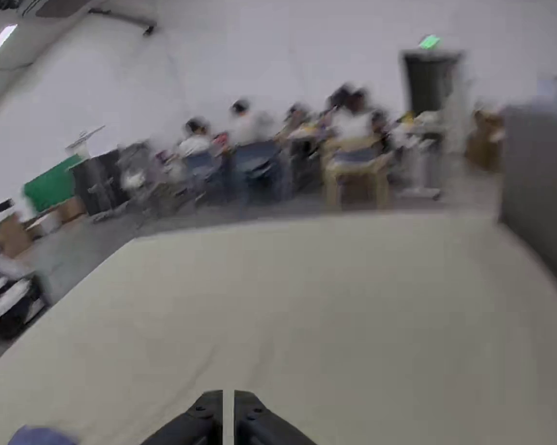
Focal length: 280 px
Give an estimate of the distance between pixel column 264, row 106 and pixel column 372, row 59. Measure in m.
That's roughly 2.461 m.
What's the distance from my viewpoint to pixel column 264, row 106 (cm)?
558.7 cm.
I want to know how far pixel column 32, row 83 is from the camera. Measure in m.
The camera is 5.628 m from pixel column 32, row 83.
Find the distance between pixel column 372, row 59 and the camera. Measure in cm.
489.6 cm.
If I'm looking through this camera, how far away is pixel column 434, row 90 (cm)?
Depth: 544.8 cm.
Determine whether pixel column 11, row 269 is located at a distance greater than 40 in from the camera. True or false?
true
